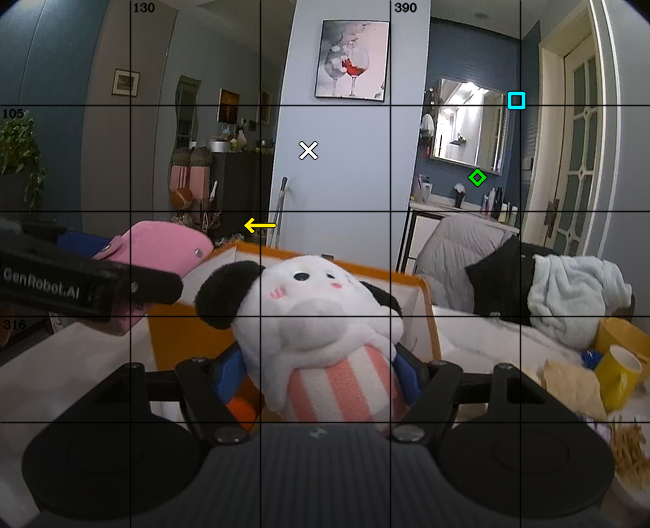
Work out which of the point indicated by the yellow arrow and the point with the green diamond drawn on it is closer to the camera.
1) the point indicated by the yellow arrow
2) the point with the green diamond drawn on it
2)
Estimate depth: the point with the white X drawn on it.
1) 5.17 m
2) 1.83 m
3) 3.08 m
2)
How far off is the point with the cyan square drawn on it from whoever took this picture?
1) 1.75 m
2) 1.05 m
1)
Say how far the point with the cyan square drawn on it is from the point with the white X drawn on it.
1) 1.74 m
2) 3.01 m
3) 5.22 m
1)
